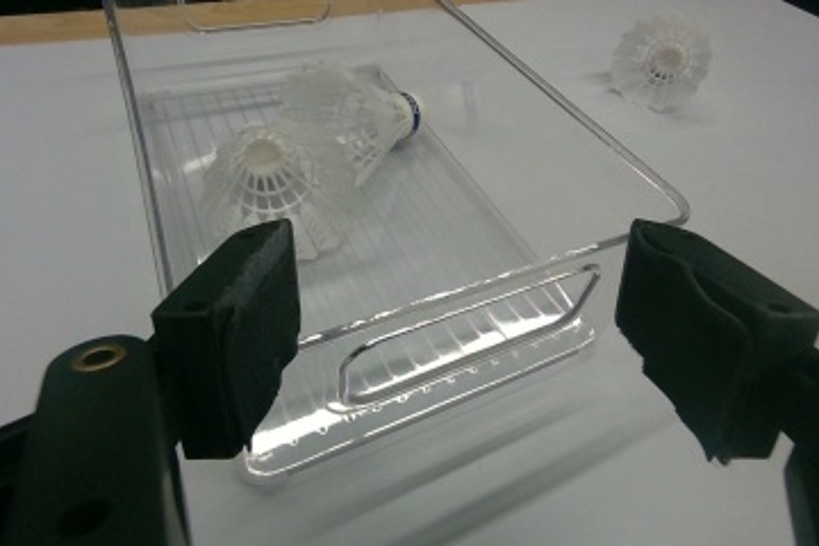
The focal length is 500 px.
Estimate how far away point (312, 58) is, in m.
0.359
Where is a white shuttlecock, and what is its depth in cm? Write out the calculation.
Location: (660, 55)
Opposite edges: (621, 43), (699, 81)
Size in the image = √((699 − 621)² + (81 − 43)²) = 87 px
True size ≈ 6.0 cm
Depth = focal length × true size ÷ size in the image = 500 × 6.0 ÷ 87 = 34.5 cm
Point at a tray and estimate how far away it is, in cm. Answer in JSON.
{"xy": [494, 155], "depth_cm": 30.2}
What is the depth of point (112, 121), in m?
0.281
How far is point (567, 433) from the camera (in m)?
0.189
